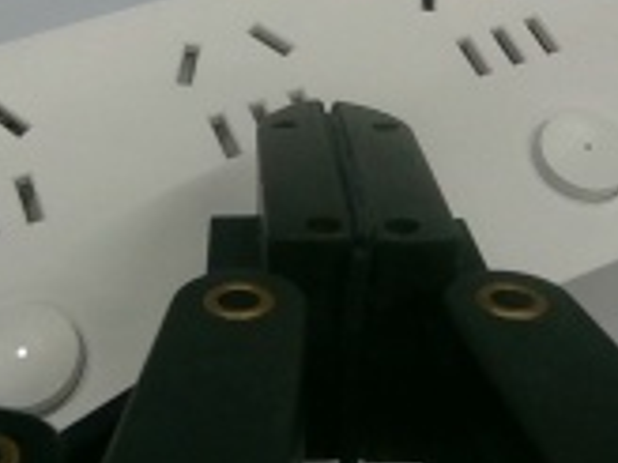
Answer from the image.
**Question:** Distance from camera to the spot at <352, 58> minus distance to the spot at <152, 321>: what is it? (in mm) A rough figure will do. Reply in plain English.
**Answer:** I'd say 22 mm.

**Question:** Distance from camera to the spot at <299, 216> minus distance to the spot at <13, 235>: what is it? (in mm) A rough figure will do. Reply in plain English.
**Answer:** I'd say -26 mm.

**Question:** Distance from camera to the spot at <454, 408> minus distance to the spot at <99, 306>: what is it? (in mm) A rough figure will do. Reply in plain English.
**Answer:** I'd say -32 mm.

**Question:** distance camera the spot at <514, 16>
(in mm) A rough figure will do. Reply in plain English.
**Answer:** It's about 136 mm away.

